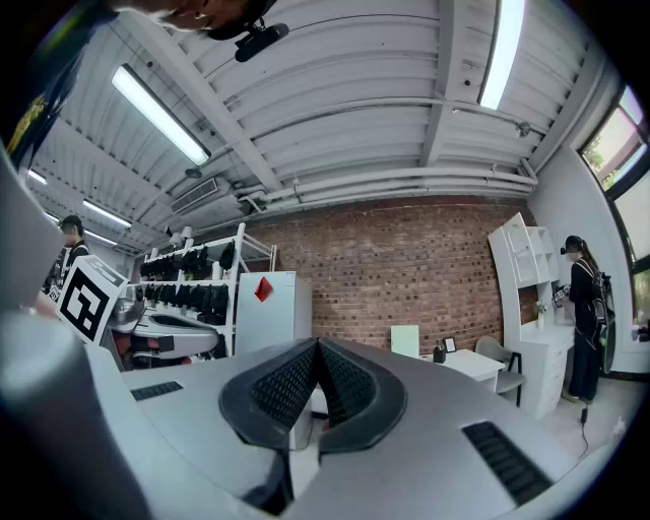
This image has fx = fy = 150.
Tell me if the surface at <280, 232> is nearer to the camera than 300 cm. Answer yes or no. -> yes
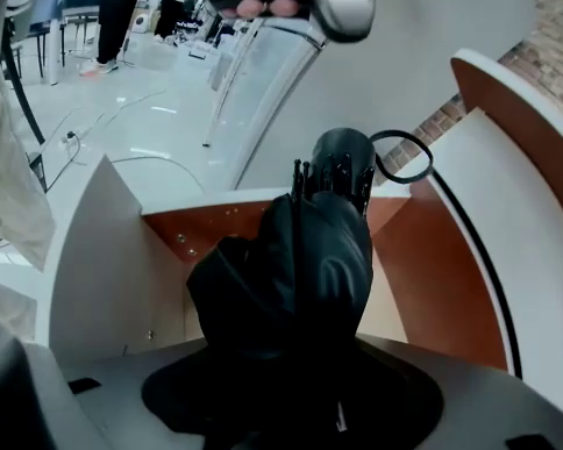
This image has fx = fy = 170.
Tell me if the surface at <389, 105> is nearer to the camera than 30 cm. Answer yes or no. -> no
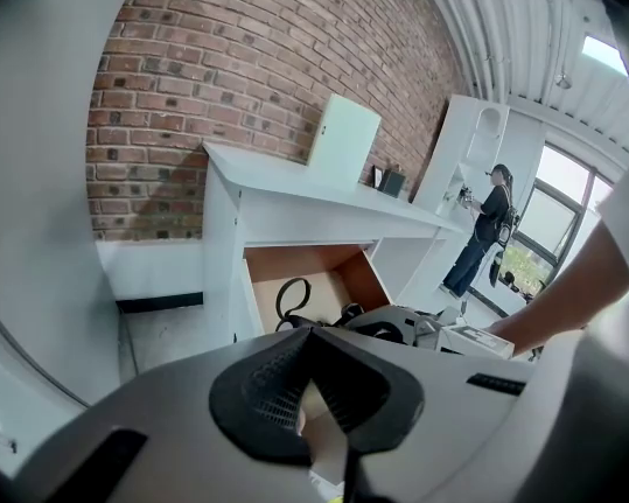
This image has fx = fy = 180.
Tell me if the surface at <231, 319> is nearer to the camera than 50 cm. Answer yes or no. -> yes
